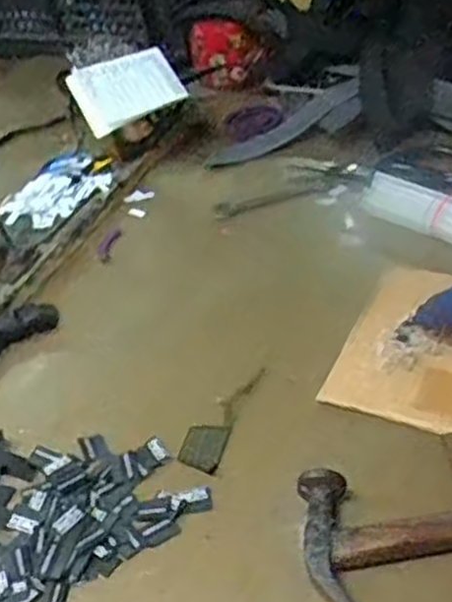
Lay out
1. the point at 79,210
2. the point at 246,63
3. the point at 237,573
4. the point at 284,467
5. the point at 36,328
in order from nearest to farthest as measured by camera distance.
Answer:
the point at 237,573
the point at 284,467
the point at 36,328
the point at 79,210
the point at 246,63

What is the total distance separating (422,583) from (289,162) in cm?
52.8

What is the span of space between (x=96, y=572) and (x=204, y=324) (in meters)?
0.26

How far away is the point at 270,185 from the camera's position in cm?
84.6

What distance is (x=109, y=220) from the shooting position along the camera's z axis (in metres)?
0.82

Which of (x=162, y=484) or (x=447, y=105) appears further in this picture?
(x=447, y=105)

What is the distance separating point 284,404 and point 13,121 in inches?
32.16

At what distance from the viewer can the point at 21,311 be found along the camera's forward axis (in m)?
0.71

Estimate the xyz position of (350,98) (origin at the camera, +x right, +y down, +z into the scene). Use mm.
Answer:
(138, -218, 879)

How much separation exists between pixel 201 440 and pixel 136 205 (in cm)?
34.3

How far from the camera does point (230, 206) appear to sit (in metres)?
0.83

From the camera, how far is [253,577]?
1.578ft

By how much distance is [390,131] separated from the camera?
840 mm

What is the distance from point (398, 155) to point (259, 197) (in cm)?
15.0

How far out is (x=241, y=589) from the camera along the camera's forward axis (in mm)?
474

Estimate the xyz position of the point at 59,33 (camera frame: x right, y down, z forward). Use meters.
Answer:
(-0.226, -0.362, 1.161)

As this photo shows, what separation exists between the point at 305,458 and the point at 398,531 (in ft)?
0.34

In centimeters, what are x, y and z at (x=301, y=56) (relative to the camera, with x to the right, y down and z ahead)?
(9.0, -27.7, 93.7)

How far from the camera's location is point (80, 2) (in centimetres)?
111.2

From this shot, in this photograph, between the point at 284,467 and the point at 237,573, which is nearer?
the point at 237,573

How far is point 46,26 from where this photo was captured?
116.6 centimetres

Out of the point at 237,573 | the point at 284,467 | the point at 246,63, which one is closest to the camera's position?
the point at 237,573

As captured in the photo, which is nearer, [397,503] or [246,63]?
[397,503]
